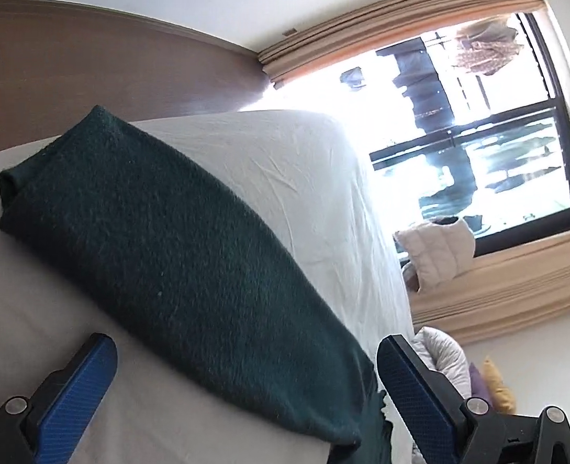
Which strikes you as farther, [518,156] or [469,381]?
[518,156]

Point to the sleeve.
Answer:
(179,263)

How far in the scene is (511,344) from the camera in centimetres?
223.9

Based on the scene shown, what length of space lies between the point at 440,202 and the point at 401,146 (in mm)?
1082

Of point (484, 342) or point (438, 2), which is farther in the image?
point (484, 342)

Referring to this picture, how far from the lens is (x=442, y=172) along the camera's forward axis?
10.029 feet

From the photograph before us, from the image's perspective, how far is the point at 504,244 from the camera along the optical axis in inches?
86.94

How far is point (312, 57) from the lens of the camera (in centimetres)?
202.6

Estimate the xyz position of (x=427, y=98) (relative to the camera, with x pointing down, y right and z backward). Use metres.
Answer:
(-1.408, 1.546, -3.008)

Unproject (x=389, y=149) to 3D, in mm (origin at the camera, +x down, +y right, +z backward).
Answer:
(-632, 813, -2368)

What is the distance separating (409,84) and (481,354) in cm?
272.7

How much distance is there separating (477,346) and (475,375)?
1327 mm

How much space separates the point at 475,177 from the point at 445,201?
42.3 centimetres

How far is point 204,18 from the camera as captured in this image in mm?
1290

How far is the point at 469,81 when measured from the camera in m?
2.574

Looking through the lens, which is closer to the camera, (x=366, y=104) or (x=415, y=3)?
(x=415, y=3)

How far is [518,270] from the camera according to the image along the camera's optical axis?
207.2 centimetres

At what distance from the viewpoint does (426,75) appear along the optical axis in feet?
9.598
